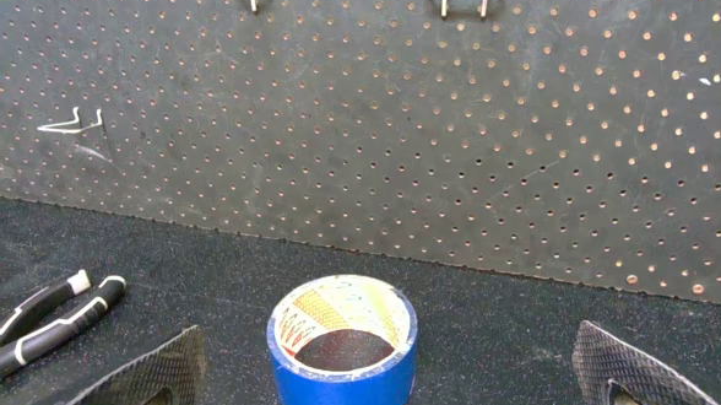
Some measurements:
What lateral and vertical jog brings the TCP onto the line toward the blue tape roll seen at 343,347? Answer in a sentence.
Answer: To face the blue tape roll seen at 343,347 head-on, the hand should translate 3.7 cm left and 15.5 cm down.
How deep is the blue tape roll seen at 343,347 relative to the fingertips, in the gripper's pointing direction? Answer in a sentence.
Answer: The approach-axis offset between the TCP and the blue tape roll seen at 343,347 is 13.5 cm.
